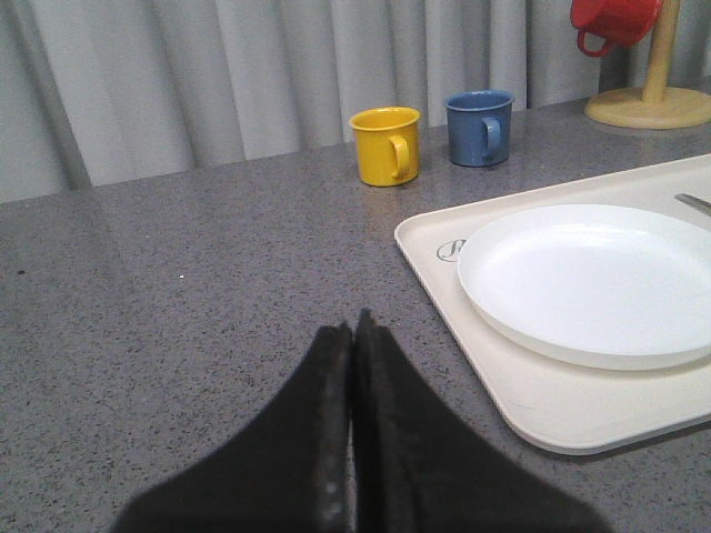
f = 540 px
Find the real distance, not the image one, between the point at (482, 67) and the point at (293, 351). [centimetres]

About 56.0 centimetres

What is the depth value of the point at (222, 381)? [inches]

About 13.8 inches

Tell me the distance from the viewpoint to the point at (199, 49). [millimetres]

About 677 millimetres

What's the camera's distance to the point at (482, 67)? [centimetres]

About 77.2 centimetres

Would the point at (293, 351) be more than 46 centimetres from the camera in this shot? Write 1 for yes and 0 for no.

0

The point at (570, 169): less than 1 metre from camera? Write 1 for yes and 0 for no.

1

